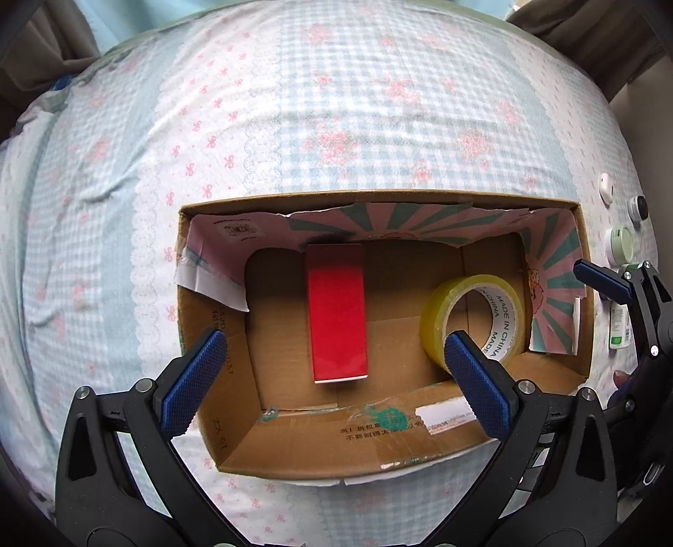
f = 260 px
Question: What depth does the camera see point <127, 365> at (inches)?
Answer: About 7.8 in from the camera.

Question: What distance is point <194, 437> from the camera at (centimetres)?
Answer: That's 19.2 cm.

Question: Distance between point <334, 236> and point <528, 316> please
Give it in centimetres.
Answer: My estimate is 23.0 cm.

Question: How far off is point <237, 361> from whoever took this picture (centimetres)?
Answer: It's 17.5 cm away.

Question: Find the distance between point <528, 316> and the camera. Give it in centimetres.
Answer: Approximately 22.5 cm.

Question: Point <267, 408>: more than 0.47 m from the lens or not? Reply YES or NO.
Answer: NO

